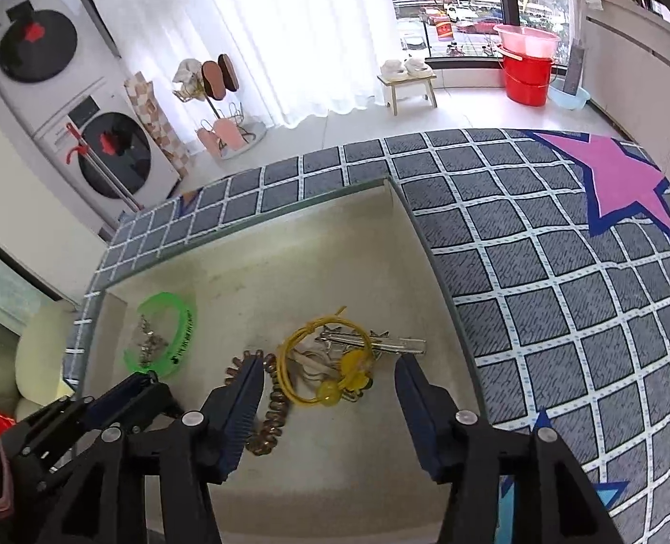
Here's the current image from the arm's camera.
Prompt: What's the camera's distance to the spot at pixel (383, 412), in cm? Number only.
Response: 13.9

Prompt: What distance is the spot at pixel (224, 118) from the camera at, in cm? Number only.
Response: 140.8

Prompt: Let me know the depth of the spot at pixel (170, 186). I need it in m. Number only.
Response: 1.506

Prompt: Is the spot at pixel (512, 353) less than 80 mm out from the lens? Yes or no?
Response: no

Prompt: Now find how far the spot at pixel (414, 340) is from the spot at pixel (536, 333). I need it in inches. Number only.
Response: 3.0

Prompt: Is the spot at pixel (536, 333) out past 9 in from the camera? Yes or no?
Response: no

